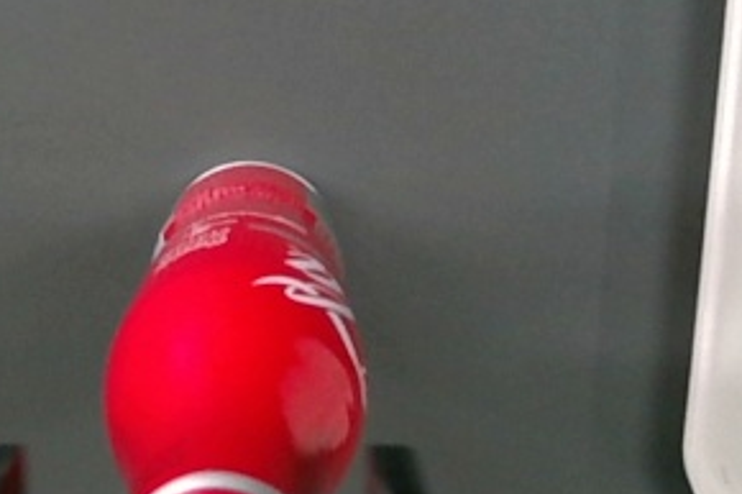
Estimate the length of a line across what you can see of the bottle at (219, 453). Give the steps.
True size ≈ 3.9 cm
Edge pixels: (115, 453), (353, 455)
Apparent size = √((353 - 115)² + (455 - 453)²) = 238 px
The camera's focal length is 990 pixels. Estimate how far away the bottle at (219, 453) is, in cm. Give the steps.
Distance = focal length · true size / apparent size = 990 · 3.9 / 238 = 16.2 cm
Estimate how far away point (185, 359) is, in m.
0.159
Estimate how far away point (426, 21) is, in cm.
27.9
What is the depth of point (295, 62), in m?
0.281
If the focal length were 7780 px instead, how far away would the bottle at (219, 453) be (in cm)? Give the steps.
Distance = focal length · true size / apparent size = 7780 · 3.9 / 238 = 127.5 cm
